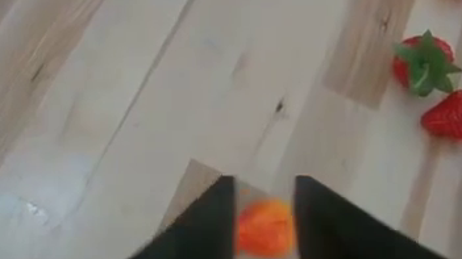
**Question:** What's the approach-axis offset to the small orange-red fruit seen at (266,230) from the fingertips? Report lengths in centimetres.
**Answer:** 7.6

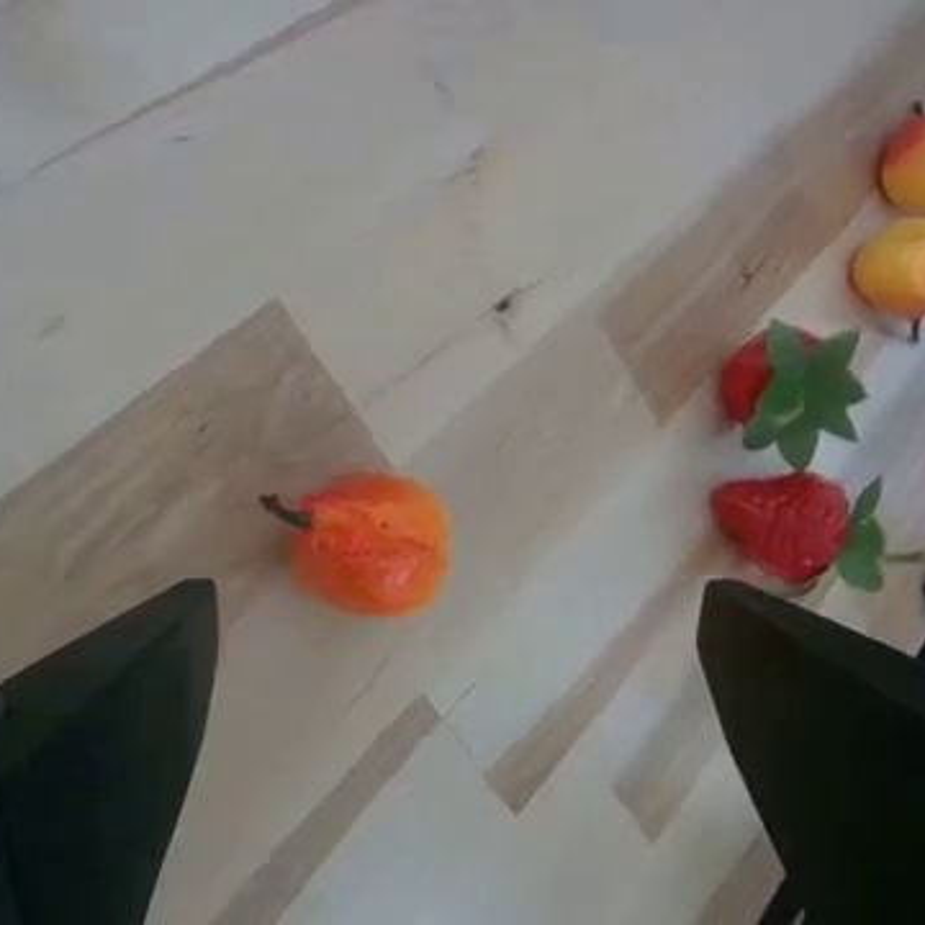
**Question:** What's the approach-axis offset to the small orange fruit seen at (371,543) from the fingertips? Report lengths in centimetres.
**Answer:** 4.5

